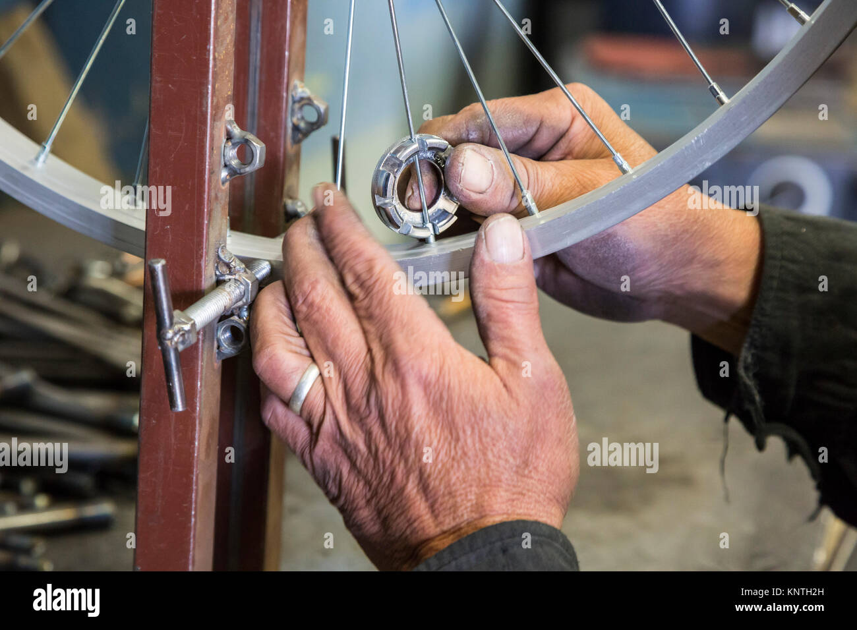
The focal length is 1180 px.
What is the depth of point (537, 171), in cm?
54.0
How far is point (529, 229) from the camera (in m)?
0.49
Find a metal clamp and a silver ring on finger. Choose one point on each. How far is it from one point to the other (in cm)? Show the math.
Metal clamp: at (203, 314), depth ~ 45.1 cm
Silver ring on finger: at (303, 387), depth ~ 48.5 cm
Offset in the image plane ~ 4.6 cm
Depth offset = 48.5 - 45.1 = 3.4 cm
Straight-line distance = sqrt(offset in the image plane**2 + depth offset**2) = sqrt(4.6**2 + 3.4**2) = 5.7 cm
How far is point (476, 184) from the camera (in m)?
0.50
